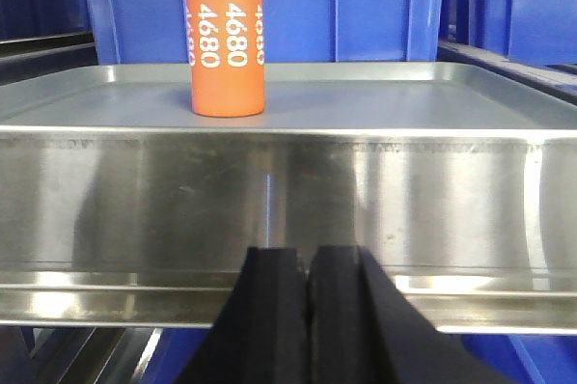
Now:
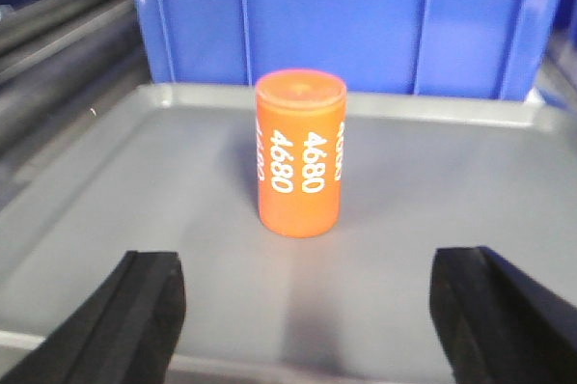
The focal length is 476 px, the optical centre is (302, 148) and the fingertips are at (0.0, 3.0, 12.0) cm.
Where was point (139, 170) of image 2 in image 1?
[82, 104]
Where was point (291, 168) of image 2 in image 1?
[217, 40]
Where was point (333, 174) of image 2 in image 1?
[255, 54]
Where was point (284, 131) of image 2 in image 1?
[208, 2]
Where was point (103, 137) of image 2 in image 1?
[49, 86]
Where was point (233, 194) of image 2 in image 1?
[172, 106]
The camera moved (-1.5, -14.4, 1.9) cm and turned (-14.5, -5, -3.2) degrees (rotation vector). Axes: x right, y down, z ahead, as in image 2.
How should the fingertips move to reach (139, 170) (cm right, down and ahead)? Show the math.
In image 1: (82, 104)
Lens distortion: small
Corrected for the turn = (82, 104) rotated by (14.5, 5, 3.2) degrees = (126, -31)
Disparity in y = -31 - 170 = -201 px
Pixels from centre = -31 - 148 = -179 px
Depth = (focal length * move down - pixels from centre * move ahead) / disparity = (476 * (-14.4) - (-179) * 1.9) / (-201) = (-6854.4 - (-340.1)) / (-201) = -6514.3 / (-201) = 32.4 cm
Right of the camera = (x - centre x) * depth / focal length = (139 - 302) * 32.4 / 476 = -11.1 cm
Down from the camera = (y - centre y) * depth / focal length = (170 - 148) * 32.4 / 476 = 1.5 cm
From the fingertips = (right, down, depth) - fingertips = (-11.1, 1.5, 32.4) - (0.0, 3.0, 12.0) = (-11.1, -1.5, 20.4) cm
Between the fingers? no
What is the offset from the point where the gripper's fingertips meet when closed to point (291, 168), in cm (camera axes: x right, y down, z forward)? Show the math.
In image 1: (217, 40)
Lens distortion: small
Corrected for the turn = (217, 40) rotated by (14.5, 5, 3.2) degrees = (264, -99)
Disparity in y = -99 - 168 = -267 px
Pixels from centre = -99 - 148 = -247 px
Depth = (focal length * move down - pixels from centre * move ahead) / disparity = (476 * (-14.4) - (-247) * 1.9) / (-267) = (-6854.4 - (-469.3)) / (-267) = -6385.1 / (-267) = 23.9 cm
Right of the camera = (x - centre x) * depth / focal length = (291 - 302) * 23.9 / 476 = -0.6 cm
Down from the camera = (y - centre y) * depth / focal length = (168 - 148) * 23.9 / 476 = 1.0 cm
From the fingertips = (right, down, depth) - fingertips = (-0.6, 1.0, 23.9) - (0.0, 3.0, 12.0) = (-0.6, -2.0, 11.9) cm
Between the fingers? no
